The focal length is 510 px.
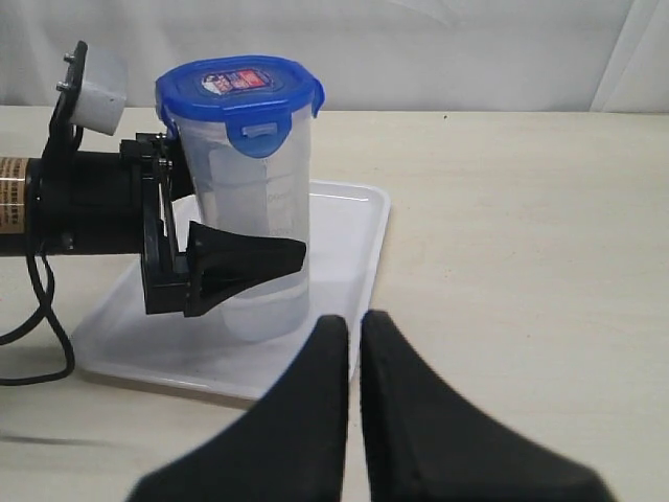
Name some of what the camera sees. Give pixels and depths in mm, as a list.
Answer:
- container (256, 192): 275 mm

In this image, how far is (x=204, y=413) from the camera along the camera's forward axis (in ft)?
1.04

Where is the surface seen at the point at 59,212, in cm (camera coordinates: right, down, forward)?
(-14.4, -0.9, 27.3)

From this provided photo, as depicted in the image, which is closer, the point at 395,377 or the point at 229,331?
the point at 395,377

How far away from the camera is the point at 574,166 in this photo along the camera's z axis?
57.5cm

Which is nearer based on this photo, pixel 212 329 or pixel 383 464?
pixel 383 464

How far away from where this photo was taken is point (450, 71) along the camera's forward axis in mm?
676

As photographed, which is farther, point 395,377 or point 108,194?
point 108,194

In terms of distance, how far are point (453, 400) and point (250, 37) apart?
648 mm

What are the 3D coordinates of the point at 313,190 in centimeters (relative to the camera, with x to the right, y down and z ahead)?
(-2.1, -4.1, 52.4)

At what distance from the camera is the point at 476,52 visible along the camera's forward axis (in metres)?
0.66

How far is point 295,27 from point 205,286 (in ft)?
1.51

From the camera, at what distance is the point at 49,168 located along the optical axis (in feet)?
0.89

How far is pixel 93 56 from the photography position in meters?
0.27

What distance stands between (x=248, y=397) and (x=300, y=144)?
162 millimetres

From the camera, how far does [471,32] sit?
25.37 inches

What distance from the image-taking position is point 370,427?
0.10 meters

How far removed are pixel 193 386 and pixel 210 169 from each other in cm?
14.6
